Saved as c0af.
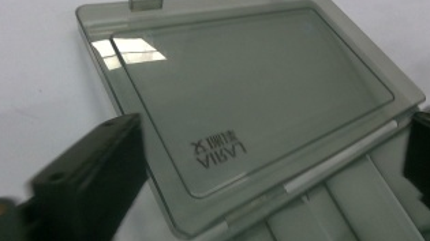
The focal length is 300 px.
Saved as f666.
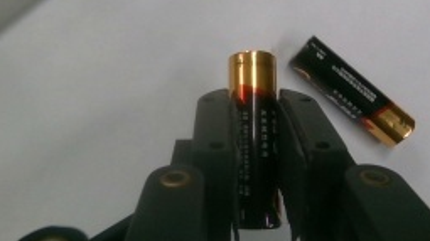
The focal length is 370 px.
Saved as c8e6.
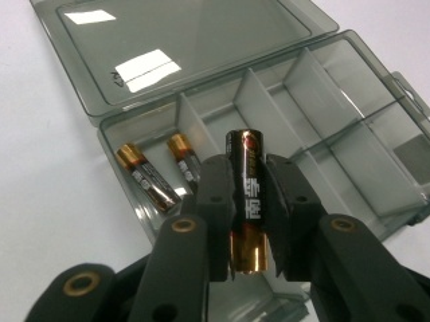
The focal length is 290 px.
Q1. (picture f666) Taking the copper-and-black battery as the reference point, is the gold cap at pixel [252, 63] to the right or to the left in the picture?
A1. left

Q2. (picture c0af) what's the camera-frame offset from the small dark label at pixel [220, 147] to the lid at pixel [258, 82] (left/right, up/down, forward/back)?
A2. 2.3 cm right; 3.9 cm up; 3.5 cm forward

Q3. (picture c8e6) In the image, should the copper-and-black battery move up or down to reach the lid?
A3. up

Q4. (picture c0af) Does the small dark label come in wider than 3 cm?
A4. nope

